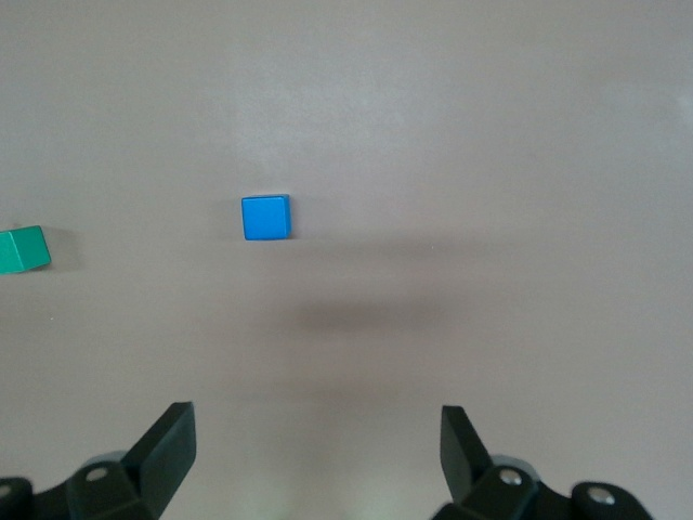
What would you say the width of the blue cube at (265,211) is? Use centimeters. About 5.5 centimeters, judging by the image.
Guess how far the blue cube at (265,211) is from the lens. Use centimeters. Close to 48.5 centimeters.
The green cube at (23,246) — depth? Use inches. It's 19.9 inches away.
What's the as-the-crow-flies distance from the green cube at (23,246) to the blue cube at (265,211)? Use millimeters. ~304 millimeters
